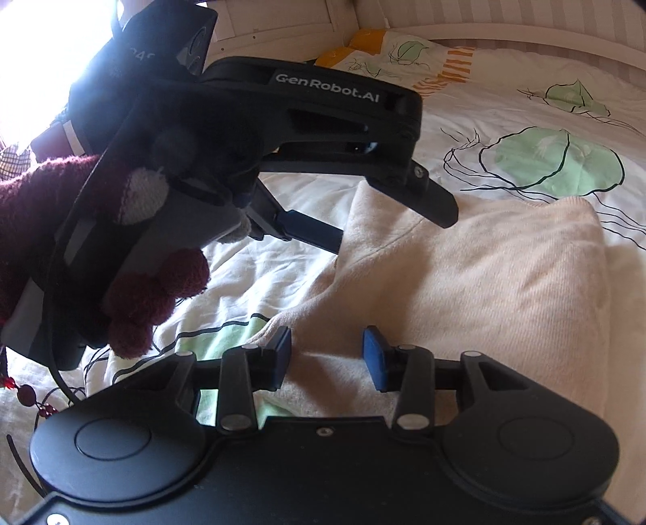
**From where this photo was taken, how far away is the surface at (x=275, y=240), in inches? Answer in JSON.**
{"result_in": 11.7}

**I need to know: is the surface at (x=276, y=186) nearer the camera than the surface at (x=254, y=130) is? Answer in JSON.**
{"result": false}

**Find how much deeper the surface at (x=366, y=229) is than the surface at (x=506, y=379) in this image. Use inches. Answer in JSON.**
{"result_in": 5.0}

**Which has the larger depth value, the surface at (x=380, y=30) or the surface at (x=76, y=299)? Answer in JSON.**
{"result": "surface at (x=380, y=30)"}

